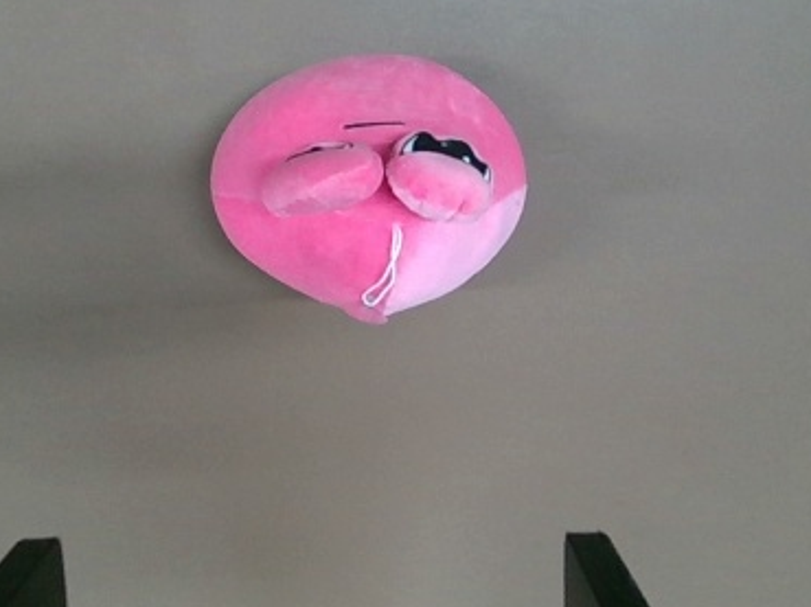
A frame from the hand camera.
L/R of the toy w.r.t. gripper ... right
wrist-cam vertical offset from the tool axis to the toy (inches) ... up: 1.9
